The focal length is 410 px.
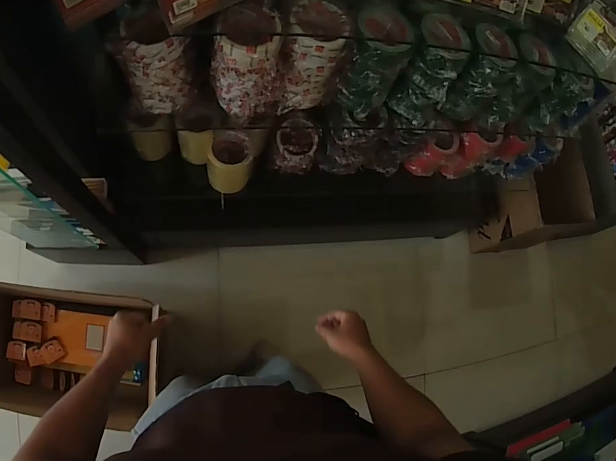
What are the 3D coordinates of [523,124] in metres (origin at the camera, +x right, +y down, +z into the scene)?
(0.515, -0.227, 0.848)

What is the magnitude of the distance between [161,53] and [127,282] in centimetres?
108.3

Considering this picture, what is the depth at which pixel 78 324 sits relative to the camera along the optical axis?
117.3 cm

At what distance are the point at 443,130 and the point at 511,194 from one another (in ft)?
1.882

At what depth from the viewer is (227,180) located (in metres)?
0.871

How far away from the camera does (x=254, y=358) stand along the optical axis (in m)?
1.495

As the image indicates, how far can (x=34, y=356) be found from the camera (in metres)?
1.086

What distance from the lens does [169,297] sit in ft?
4.720

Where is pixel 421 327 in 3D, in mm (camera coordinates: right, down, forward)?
(442, 368, 1507)

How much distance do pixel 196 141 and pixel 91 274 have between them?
82.7cm

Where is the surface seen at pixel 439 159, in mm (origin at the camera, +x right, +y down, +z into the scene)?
(316, -159, 931)

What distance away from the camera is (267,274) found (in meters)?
1.526

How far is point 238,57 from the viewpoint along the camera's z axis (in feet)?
1.720

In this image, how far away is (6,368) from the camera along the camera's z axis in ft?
3.577

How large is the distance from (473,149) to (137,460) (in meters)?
0.925

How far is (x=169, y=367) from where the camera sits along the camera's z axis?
1.398m

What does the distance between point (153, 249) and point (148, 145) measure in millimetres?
580
